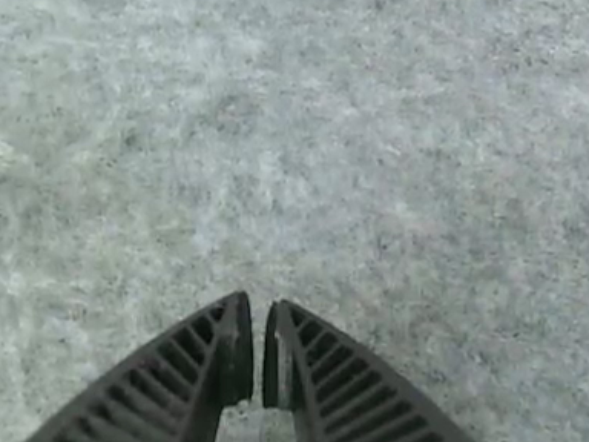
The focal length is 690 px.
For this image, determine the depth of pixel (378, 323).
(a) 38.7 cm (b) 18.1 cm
(b)
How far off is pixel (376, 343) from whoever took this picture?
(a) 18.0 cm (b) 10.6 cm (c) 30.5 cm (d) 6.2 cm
(a)
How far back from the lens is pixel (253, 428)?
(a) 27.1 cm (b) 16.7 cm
(b)
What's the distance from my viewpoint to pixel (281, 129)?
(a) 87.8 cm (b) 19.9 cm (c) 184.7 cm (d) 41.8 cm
(b)
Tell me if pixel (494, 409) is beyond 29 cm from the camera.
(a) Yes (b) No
(b)
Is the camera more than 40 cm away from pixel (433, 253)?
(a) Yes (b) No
(b)
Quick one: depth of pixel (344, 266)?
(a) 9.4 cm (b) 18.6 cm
(b)
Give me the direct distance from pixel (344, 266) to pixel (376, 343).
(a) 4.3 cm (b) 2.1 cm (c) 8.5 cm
(b)
